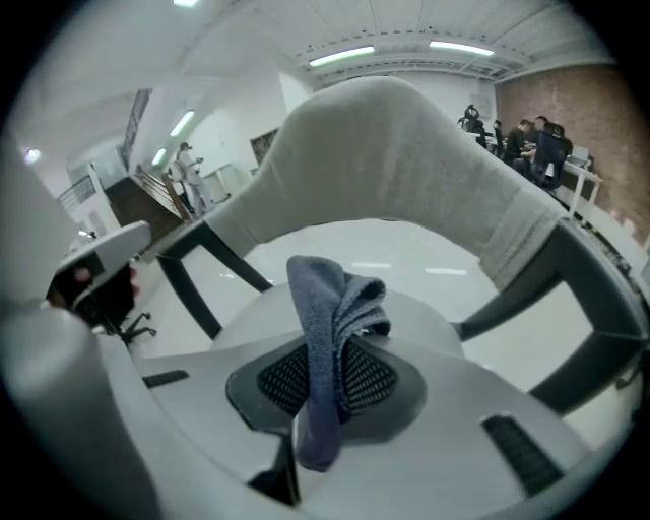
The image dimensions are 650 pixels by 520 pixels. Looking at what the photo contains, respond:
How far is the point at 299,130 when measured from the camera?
0.813 ft

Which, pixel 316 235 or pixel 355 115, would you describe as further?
pixel 316 235

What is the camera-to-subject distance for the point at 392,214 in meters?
0.262

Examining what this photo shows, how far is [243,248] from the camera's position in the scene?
30.1cm

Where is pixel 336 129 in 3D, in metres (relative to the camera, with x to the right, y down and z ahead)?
(0.011, -0.230, 0.231)

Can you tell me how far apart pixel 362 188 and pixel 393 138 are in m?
0.102

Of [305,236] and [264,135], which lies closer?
[305,236]

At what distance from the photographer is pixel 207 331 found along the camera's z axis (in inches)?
9.24

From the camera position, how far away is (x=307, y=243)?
1.362 metres

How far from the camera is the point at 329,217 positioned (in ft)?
1.063

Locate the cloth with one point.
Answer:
(330,336)

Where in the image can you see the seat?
(406, 316)

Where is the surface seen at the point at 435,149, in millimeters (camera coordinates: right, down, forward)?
(143, -144, 158)

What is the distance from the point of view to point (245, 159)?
272.9cm

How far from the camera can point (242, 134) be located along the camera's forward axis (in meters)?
2.374

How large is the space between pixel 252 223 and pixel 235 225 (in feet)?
0.119

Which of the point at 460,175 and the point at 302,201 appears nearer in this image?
the point at 460,175

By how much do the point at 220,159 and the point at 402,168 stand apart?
4376 millimetres

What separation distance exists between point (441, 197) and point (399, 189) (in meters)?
0.070
